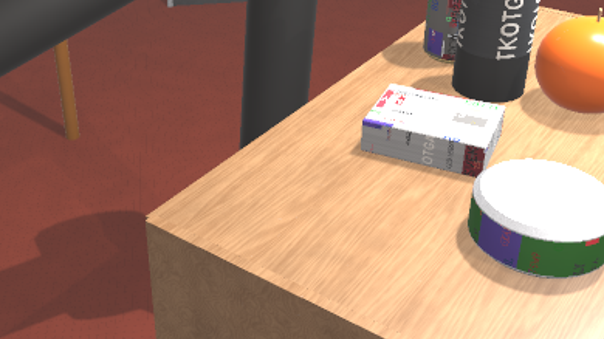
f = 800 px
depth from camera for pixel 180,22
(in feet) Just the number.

7.0

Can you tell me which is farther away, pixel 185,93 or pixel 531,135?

pixel 185,93

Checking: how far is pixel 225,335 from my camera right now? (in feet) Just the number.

1.7

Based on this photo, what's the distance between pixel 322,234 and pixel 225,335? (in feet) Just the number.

0.3

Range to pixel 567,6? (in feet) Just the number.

7.4

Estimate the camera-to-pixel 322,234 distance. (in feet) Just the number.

1.7

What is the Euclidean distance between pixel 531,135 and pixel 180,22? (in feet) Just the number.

5.3

